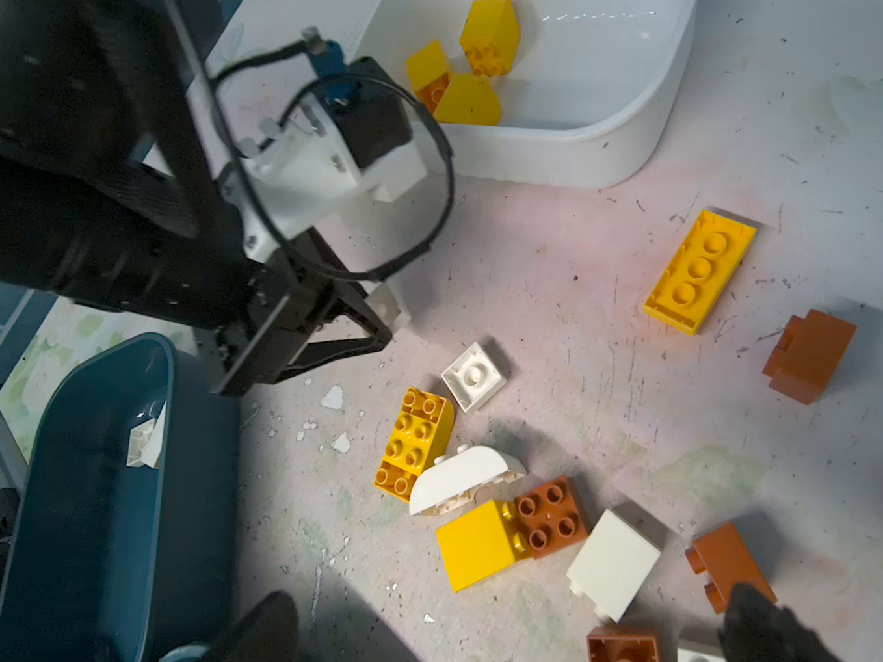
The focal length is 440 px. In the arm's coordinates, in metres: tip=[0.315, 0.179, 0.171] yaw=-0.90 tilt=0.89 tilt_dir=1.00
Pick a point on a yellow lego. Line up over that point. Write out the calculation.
Yellow lego: at (697, 274)
Going straight down, the gripper lands at: (604, 568)
Error right in the picture ~ 0.064 m
Error up in the picture ~ 0.143 m
Picture right, in the arm's axes = (cos(yaw), sin(yaw)) = (cos(-0.90), sin(-0.90)) = (0.622, -0.783)
Picture up, in the arm's axes = (-sin(yaw), cos(yaw)) = (0.783, 0.622)
Move = error right * picture right + error up * picture up = 0.064 * (0.622, -0.783) + 0.143 * (0.783, 0.622) = (0.152, 0.039) m
New position = tip + move = (0.315, 0.179) + (0.152, 0.039) = (0.467, 0.218) m
Length of the move = sqrt(0.152**2 + 0.039**2) = 0.157 m
Lined up before moving (within 0.02 m)? 0.157 >= 0.02, so no
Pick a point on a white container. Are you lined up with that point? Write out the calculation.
White container: at (606, 6)
Going straight down, the gripper lands at: (604, 568)
Error right in the picture ~ 0.034 m
Error up in the picture ~ 0.360 m
Picture right, in the arm's axes = (cos(yaw), sin(yaw)) = (cos(-0.90), sin(-0.90)) = (0.622, -0.783)
Picture up, in the arm's axes = (-sin(yaw), cos(yaw)) = (0.783, 0.622)
Move = error right * picture right + error up * picture up = 0.034 * (0.622, -0.783) + 0.360 * (0.783, 0.622) = (0.303, 0.197) m
New position = tip + move = (0.315, 0.179) + (0.303, 0.197) = (0.618, 0.376) m
Length of the move = sqrt(0.303**2 + 0.197**2) = 0.361 m
Lined up (within 0.02 m)? 0.361 >= 0.02, so no
